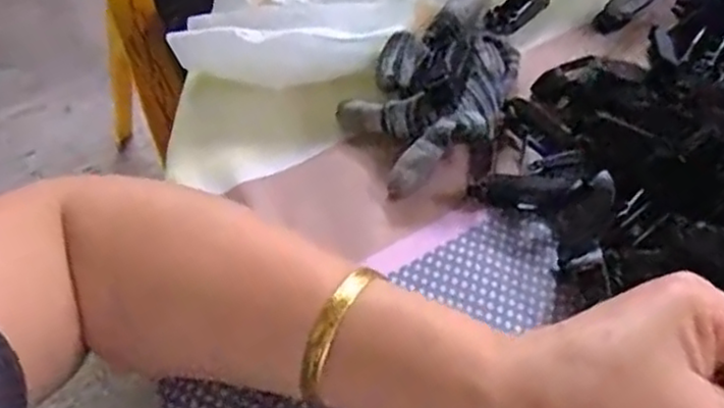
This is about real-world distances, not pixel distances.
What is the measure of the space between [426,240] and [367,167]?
55 mm

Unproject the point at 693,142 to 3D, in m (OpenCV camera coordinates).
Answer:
(0.158, -0.030, 0.343)

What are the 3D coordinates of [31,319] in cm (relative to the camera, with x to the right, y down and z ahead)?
(-13.7, 4.7, 30.0)

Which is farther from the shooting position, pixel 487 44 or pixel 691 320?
pixel 487 44

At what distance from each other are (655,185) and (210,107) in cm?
24.5

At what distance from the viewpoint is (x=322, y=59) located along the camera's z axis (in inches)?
16.14

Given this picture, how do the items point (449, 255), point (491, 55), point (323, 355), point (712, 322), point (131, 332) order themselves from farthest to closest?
point (491, 55) > point (449, 255) > point (131, 332) > point (323, 355) > point (712, 322)

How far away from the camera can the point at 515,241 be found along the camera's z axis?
35.3 cm

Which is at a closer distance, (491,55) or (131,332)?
(131,332)

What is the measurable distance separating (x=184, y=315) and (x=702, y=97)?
0.271m

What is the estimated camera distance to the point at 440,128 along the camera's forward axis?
0.362 metres

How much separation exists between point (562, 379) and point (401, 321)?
0.058 metres

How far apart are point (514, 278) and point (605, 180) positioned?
64 mm

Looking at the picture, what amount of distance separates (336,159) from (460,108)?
2.83 inches

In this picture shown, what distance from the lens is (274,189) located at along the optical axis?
1.241 feet

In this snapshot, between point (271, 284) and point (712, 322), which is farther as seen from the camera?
point (271, 284)

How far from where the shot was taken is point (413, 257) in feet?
1.143

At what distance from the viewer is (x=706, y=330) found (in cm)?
23.0

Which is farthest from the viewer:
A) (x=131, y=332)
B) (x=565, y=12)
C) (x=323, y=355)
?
(x=565, y=12)

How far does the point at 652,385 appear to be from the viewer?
22.3cm

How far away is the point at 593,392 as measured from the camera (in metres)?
0.226

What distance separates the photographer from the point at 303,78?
418 mm

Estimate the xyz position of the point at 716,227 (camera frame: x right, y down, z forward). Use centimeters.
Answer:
(15.7, 1.0, 32.0)
